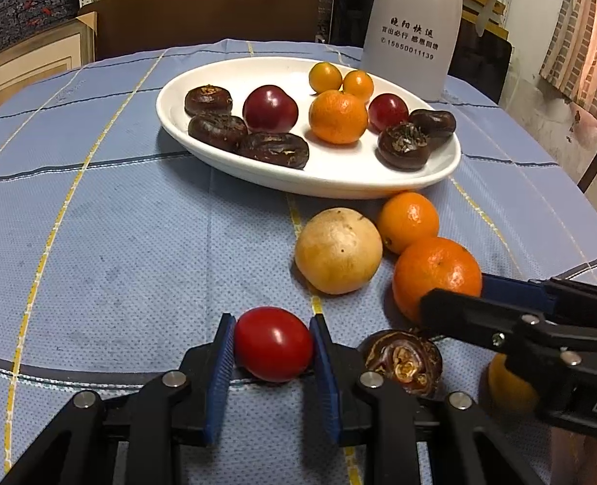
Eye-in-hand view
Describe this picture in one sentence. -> A black gripper reaches around a small red fruit on a blue cloth with yellow lines, near other loose fruit and a white plate holding an assortment of fruit.
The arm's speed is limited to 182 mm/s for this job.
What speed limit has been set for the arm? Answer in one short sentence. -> The arm's speed limit is 182 mm/s.
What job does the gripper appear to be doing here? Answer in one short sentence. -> It seems to be picking up a small red fruit, perhaps to sort it or put it on the plate.
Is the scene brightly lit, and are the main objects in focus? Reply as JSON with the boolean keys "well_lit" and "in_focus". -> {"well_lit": true, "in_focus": true}
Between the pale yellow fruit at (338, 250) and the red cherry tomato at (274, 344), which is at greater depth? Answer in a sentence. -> The pale yellow fruit is the farther one.
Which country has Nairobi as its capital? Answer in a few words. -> Kenya
